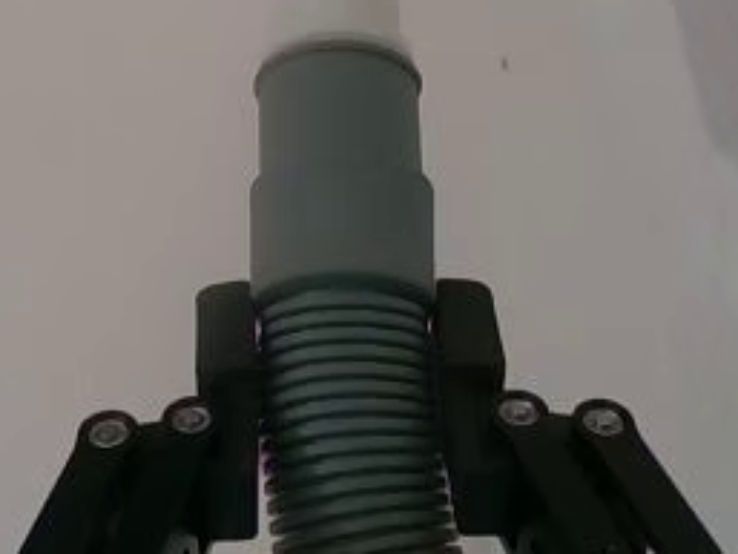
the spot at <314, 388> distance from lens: 14.8 centimeters
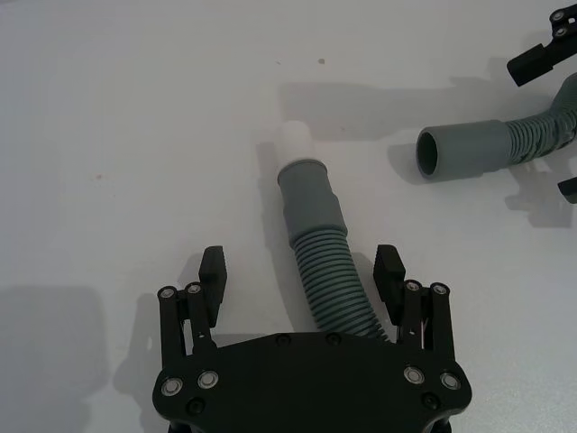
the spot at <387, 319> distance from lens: 14.9 centimeters
